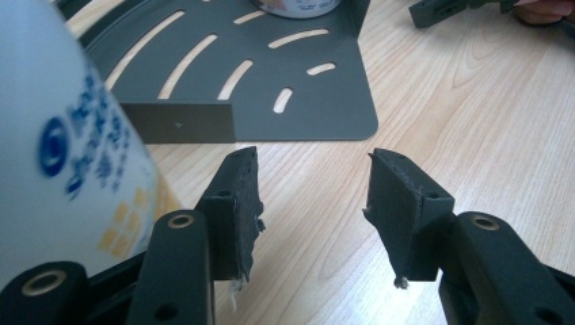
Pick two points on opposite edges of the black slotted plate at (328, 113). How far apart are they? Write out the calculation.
Actual size ≈ 19.6 cm
Edges: (101, 70), (364, 70)
Size in pixels = 364 - 101 = 263 px
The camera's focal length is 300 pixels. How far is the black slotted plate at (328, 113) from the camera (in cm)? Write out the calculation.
Depth = focal length * actual size / size in pixels = 300 * 19.6 / 263 = 22.4 cm
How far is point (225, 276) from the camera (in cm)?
7.9
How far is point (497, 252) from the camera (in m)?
0.061
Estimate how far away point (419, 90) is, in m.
0.231
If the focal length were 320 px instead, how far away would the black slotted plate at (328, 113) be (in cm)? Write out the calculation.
Depth = focal length * actual size / size in pixels = 320 * 19.6 / 263 = 23.8 cm
